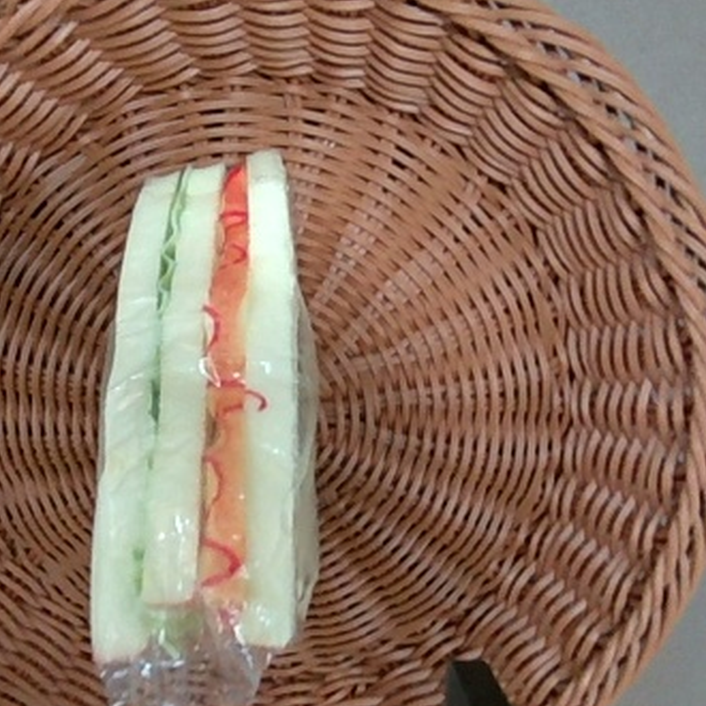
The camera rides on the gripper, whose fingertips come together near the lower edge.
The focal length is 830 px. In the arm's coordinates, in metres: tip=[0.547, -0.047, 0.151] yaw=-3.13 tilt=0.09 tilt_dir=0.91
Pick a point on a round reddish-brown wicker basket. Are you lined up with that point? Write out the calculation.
Round reddish-brown wicker basket: at (516, 283)
Where the gripper would land: (221, 612)
Error right in the image: about 0.089 m
Error up in the image: about 0.063 m
Image right, in the arm's axes = (cos(yaw), sin(yaw)) = (cos(-3.13), sin(-3.13)) = (-1.000, -0.012)
Image up, in the arm's axes = (-sin(yaw), cos(yaw)) = (0.012, -1.000)
Move = error right * image right + error up * image up = 0.089 * (-1.000, -0.012) + 0.063 * (0.012, -1.000) = (-0.088, -0.064) m
Target = tip + move = (0.547, -0.047) + (-0.088, -0.064) = (0.459, -0.111) m
Distance to move = sqrt((-0.088)^2 + (-0.064)^2) = 0.109 m
Lined up (within 0.02 m)? 0.109 >= 0.02, so no
